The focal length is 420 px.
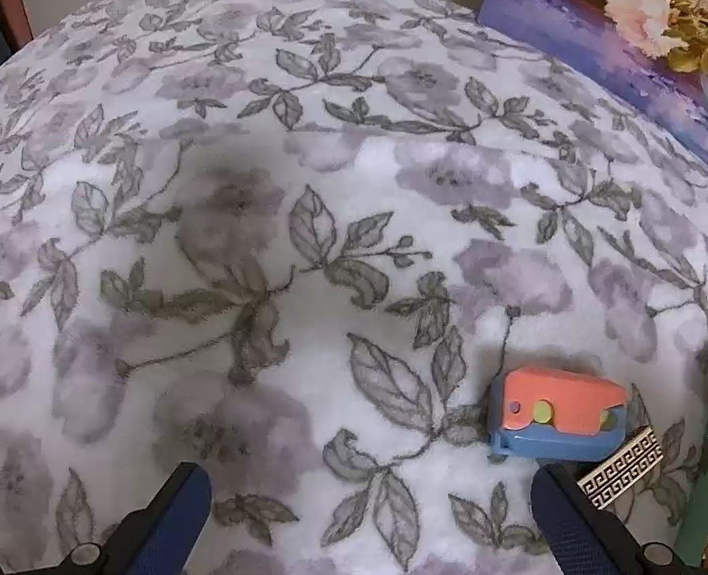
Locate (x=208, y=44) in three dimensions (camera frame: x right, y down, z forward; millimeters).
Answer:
(-131, -226, 319)

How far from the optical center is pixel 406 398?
0.603 feet

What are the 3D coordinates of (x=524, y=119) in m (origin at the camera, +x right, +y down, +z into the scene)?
(0.131, -0.137, 0.291)

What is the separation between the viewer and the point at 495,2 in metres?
0.35

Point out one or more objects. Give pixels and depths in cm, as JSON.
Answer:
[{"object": "gold patterned bar", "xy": [620, 478], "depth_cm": 15.5}, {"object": "orange-and-blue toy block", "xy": [558, 421], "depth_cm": 16.2}]

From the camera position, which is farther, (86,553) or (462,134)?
(462,134)

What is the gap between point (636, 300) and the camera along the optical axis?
220 mm

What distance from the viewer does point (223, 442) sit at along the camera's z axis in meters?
0.17

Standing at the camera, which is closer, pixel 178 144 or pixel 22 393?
pixel 22 393

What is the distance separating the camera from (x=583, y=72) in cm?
34.5

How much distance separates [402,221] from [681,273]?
211 millimetres

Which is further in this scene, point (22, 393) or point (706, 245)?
point (706, 245)

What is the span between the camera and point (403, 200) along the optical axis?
238 mm

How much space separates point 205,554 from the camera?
0.14 meters

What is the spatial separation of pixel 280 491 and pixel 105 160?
24.0 centimetres

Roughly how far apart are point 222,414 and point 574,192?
25.5 centimetres

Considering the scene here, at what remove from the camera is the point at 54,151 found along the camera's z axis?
25.1cm

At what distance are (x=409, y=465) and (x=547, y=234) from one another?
162 mm
